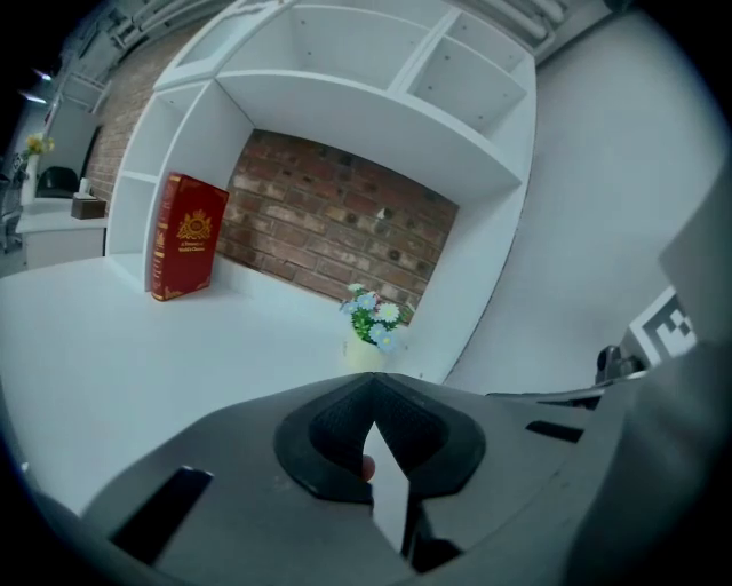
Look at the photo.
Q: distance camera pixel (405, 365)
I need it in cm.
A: ~45.6cm.
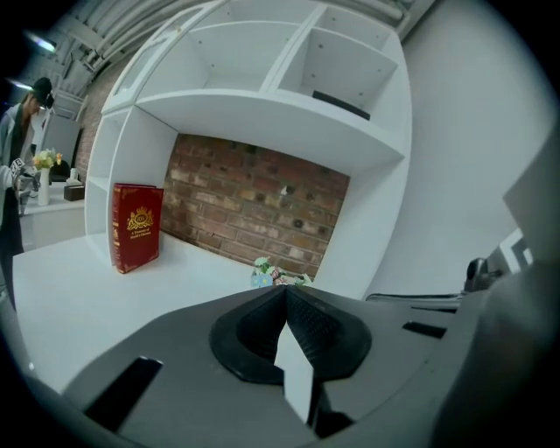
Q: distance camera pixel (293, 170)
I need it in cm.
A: ~48.2cm.
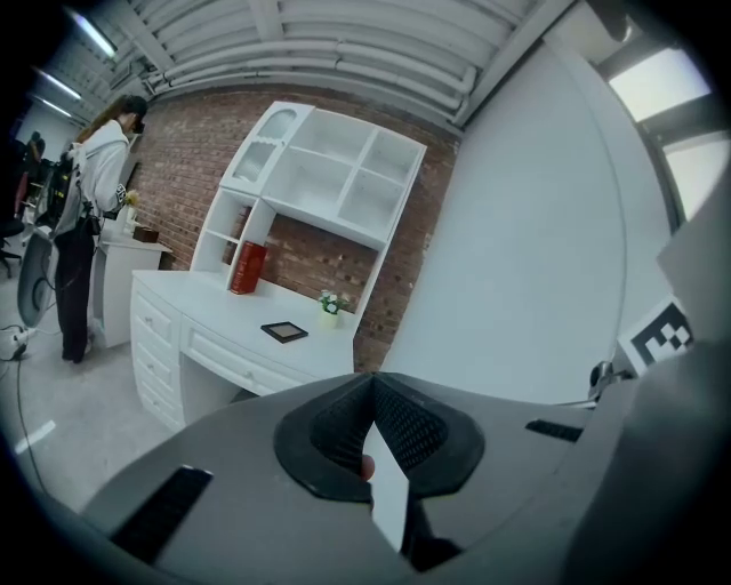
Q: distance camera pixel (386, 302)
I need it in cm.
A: ~113.8cm.
